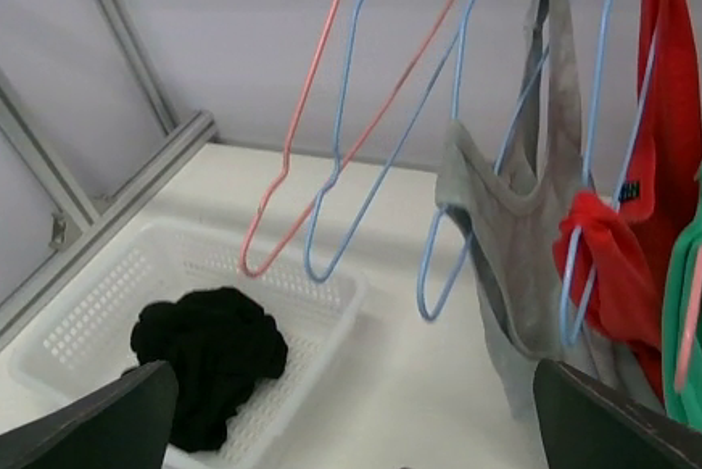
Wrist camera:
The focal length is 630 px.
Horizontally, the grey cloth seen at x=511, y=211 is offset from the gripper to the right.
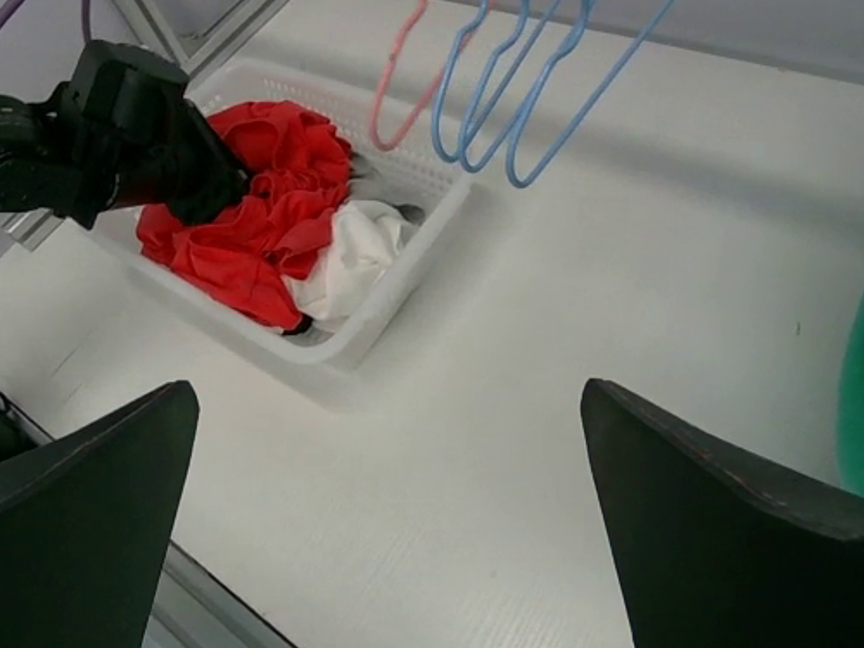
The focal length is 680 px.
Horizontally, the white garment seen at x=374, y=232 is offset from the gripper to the left.
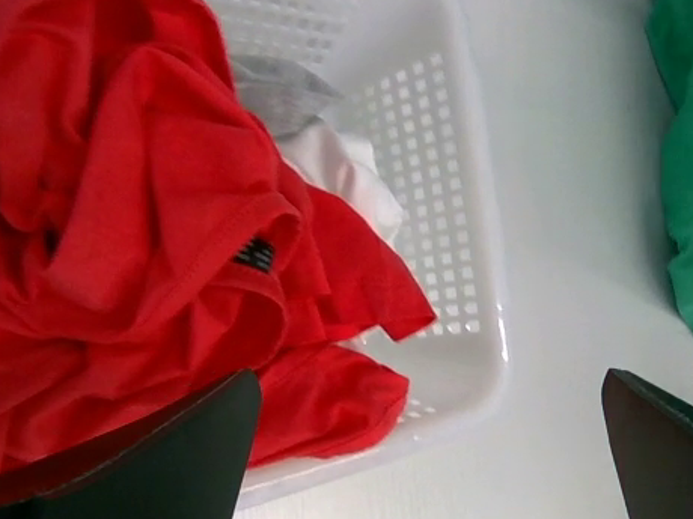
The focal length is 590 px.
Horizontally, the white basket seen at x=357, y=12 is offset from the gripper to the left.
